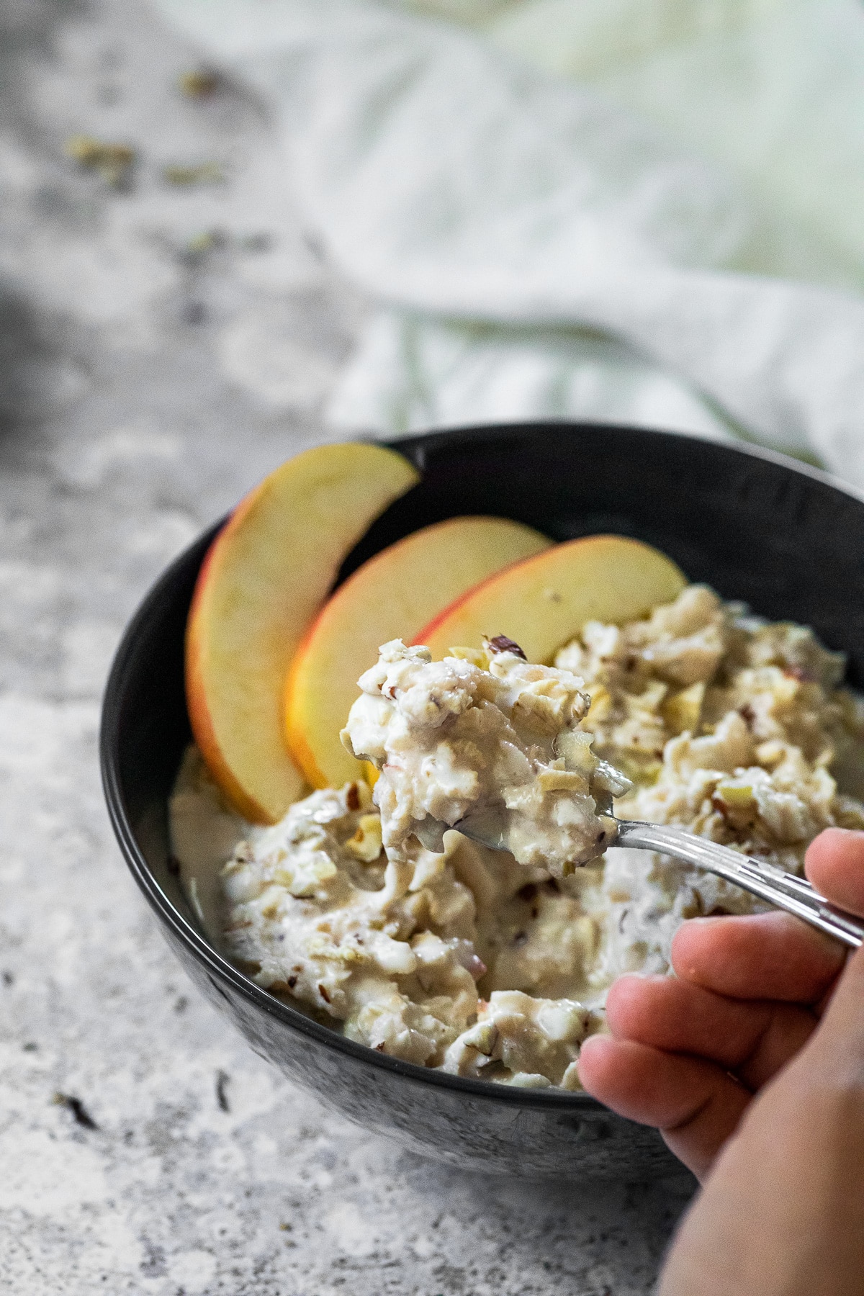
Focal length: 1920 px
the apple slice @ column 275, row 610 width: 2.1 centimeters
